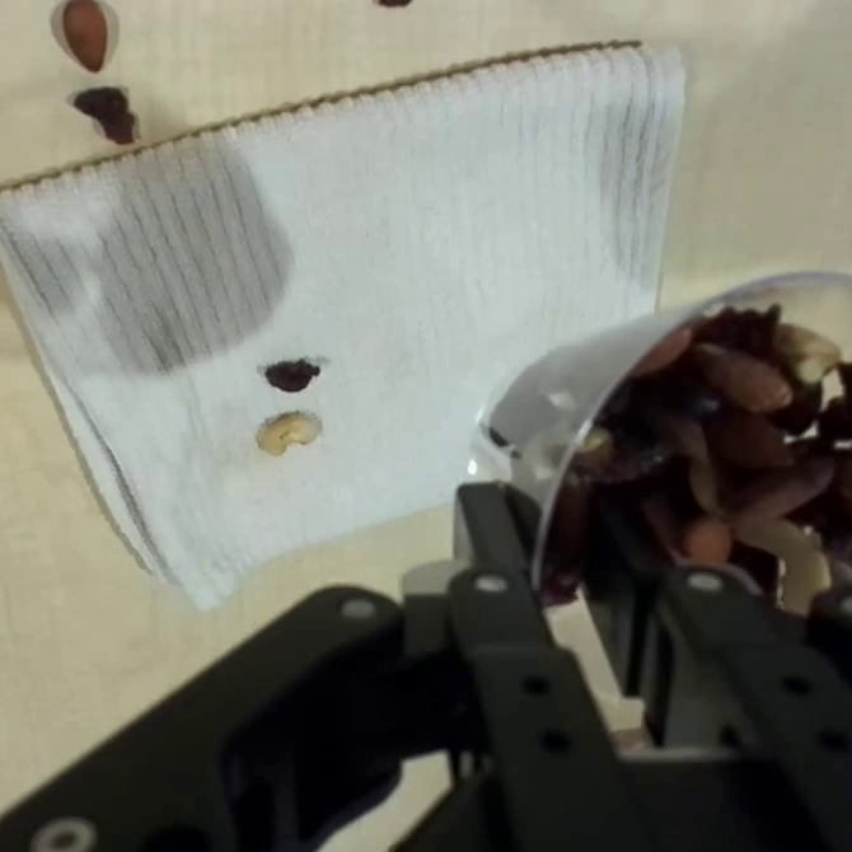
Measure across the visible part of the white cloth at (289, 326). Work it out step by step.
Real size ≈ 23.3 cm
Opposite edges: (61, 415), (670, 179)
Size in pixels = √((670 − 61)² + (415 − 179)²) = 653 px
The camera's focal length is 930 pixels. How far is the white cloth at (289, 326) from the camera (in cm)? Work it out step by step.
Distance = focal length × real size ÷ size in pixels = 930 × 23.3 ÷ 653 = 33.2 cm
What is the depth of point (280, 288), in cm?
32.0
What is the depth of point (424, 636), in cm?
12.4
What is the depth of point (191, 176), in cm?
28.6
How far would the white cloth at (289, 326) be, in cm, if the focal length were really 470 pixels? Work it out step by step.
Distance = focal length × real size ÷ size in pixels = 470 × 23.3 ÷ 653 = 16.8 cm
